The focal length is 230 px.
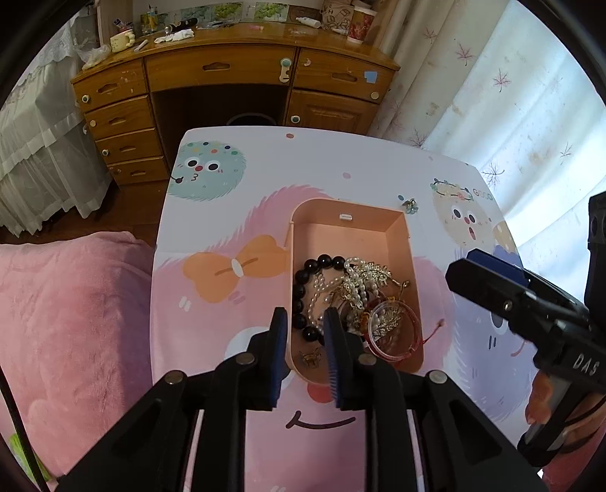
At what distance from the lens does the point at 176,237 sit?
9.33 inches

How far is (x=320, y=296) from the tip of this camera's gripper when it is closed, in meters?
0.108

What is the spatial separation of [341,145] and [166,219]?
289 mm

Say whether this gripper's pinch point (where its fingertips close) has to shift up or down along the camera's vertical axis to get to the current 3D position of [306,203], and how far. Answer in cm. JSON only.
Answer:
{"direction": "up", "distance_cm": 8.7}

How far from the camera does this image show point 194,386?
0.212ft

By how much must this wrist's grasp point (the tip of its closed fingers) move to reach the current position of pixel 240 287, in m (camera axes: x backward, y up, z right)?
(-0.098, 0.003, -0.061)

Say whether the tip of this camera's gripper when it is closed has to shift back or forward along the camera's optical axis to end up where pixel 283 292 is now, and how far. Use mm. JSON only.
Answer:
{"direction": "forward", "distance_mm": 105}

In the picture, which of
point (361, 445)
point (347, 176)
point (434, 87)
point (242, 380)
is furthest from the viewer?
point (434, 87)

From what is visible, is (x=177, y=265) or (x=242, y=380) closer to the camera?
(x=242, y=380)

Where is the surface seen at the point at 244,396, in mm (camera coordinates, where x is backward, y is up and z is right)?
(-65, -46, -19)

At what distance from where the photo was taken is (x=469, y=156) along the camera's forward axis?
0.468 metres

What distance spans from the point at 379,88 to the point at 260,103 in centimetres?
45.0

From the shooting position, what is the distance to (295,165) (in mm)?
312

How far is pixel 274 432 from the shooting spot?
17.5cm

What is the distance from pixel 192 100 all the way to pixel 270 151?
760mm

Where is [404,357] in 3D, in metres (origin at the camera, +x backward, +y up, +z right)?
(-0.188, -0.094, 0.096)

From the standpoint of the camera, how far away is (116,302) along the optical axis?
0.341 metres

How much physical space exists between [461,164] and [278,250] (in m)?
0.504

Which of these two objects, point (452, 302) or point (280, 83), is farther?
point (280, 83)

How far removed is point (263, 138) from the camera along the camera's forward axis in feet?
1.074

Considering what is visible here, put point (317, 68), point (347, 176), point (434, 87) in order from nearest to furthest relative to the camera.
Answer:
point (347, 176) < point (434, 87) < point (317, 68)

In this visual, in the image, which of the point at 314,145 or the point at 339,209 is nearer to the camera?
the point at 339,209

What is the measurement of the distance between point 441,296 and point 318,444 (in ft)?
0.773

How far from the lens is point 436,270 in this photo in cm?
28.4

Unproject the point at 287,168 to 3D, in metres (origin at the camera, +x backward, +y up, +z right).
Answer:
(-0.307, 0.122, -0.020)

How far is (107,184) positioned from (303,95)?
3.478 ft

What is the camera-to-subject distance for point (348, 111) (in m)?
0.731
